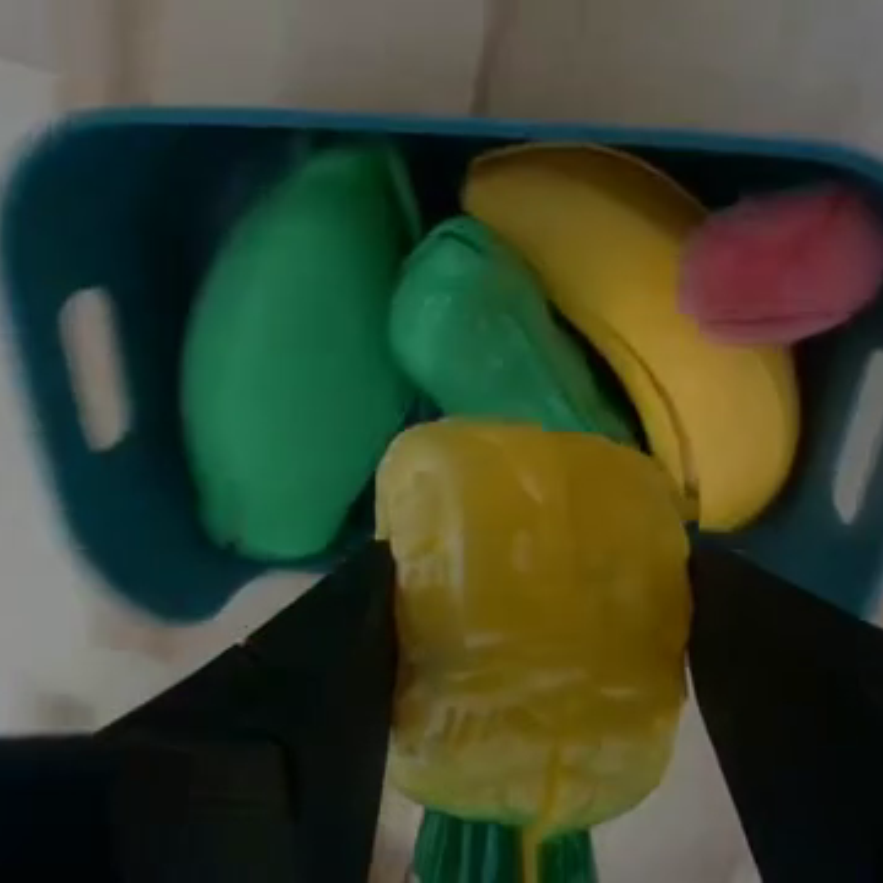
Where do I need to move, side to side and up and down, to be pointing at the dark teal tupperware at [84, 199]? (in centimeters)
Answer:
Approximately 8 cm to the left and 5 cm up.
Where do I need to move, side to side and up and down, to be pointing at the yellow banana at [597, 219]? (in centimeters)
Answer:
Approximately 1 cm to the right and 5 cm up.
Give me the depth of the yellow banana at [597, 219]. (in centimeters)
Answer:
It's roughly 14 cm from the lens.
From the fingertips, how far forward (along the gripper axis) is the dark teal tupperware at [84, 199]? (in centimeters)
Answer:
Still 5 cm.
